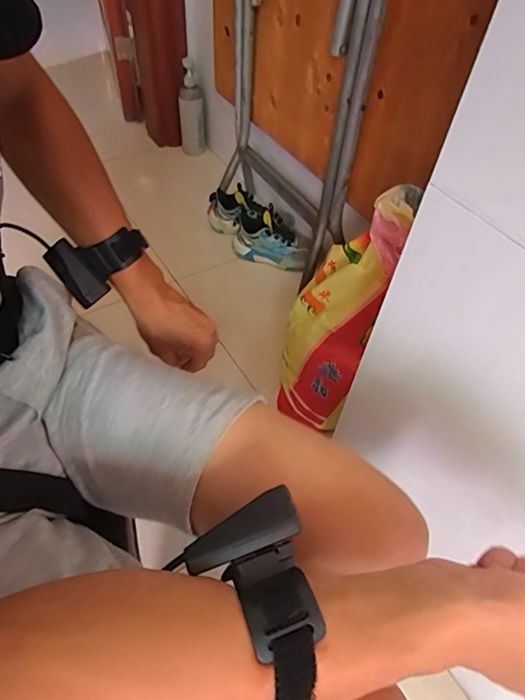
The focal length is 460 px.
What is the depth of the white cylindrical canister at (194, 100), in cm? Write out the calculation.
Opposite edges: (188, 56), (194, 156)
Real span ≈ 29.9 cm
Apparent span = √((194 - 188)² + (156 - 56)²) = 100 px
Distance from the camera = focal length × real span / apparent span = 460 × 29.9 / 100 = 137.5 cm
